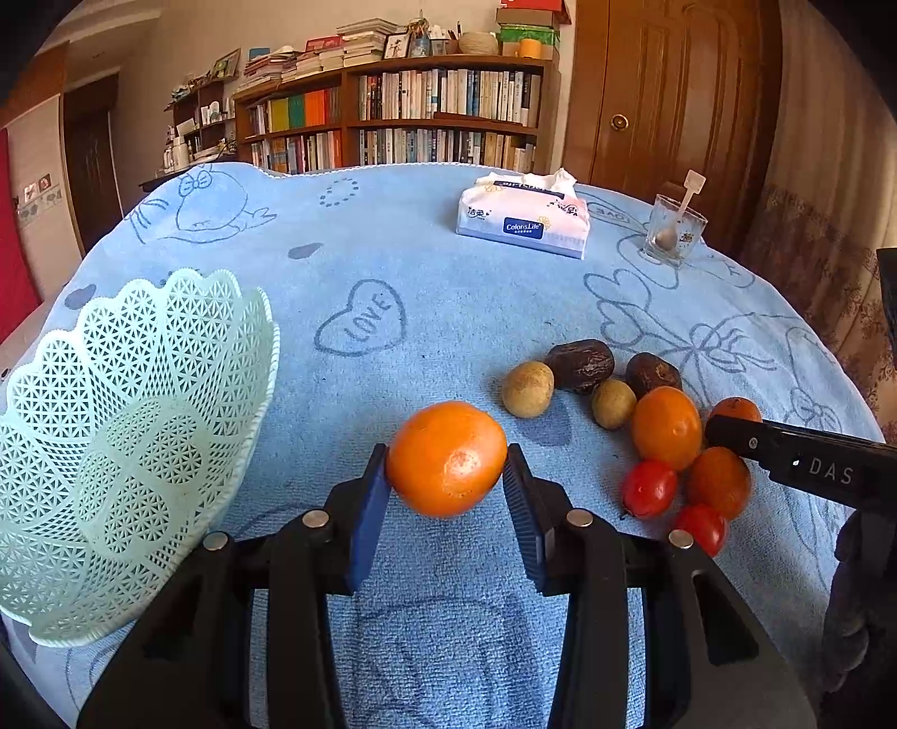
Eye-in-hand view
Which object is smaller, the tissue pack or the orange located at (447, 454), in terms of real physical size?
The orange

Which vertical direction in the frame gets the blue cloth located at (447, 638) over to the tissue pack?
Up

Tell me the move, in the camera's own directions (left/right, up/down, forward/back), that brings the tissue pack located at (531, 211) to where the orange located at (447, 454) is. A rough figure will do.
3 in to the left, 7 in down, 8 in back

Tell me whether the blue cloth located at (447, 638) has to head closer to the camera or farther from the camera to reach the tissue pack.
Farther

